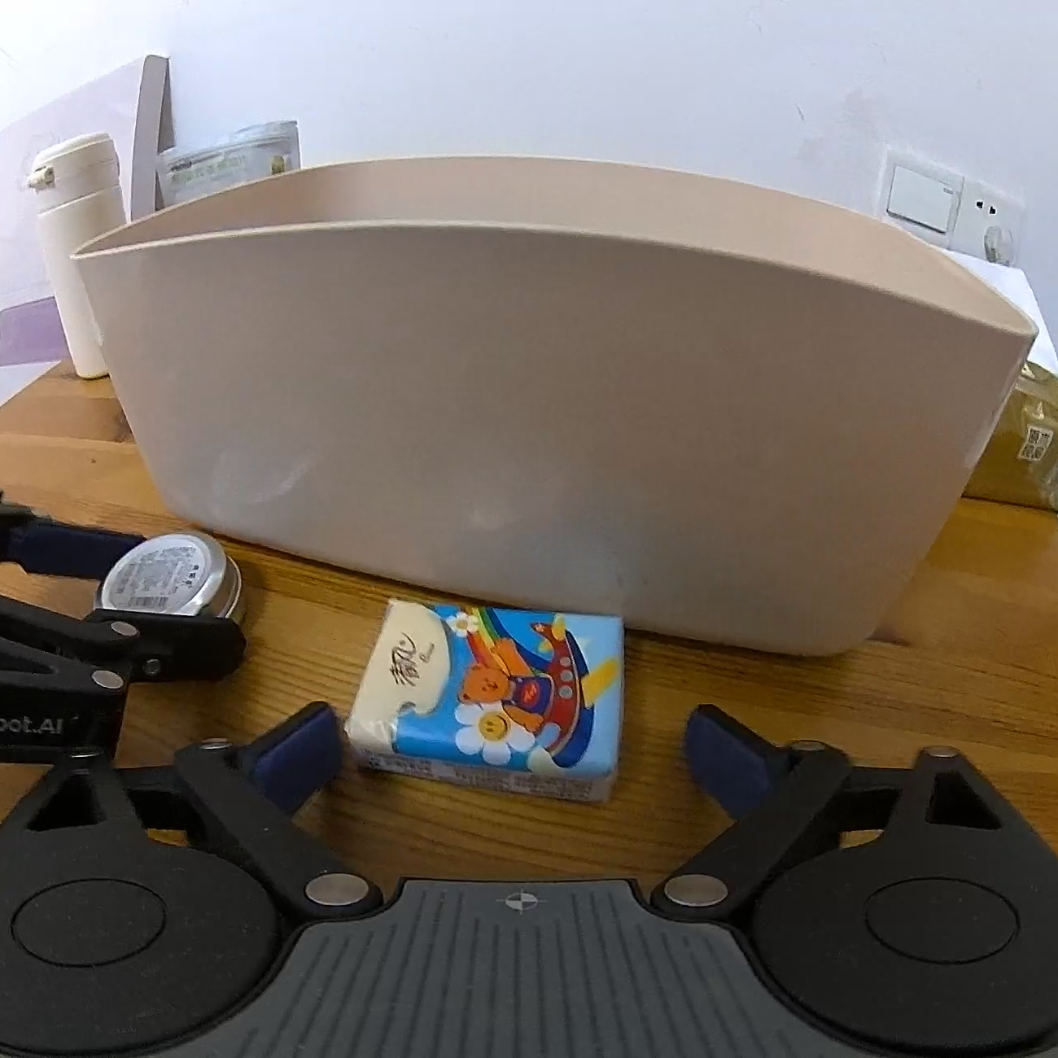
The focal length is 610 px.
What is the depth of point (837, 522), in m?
0.13
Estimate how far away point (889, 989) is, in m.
0.04
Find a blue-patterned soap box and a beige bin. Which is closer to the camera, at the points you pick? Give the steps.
Blue-patterned soap box: pixel (478, 696), depth ~ 14.0 cm
Beige bin: pixel (672, 402), depth ~ 11.3 cm
Depths: 11.3 < 14.0
Closer: beige bin
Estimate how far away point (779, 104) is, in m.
0.39
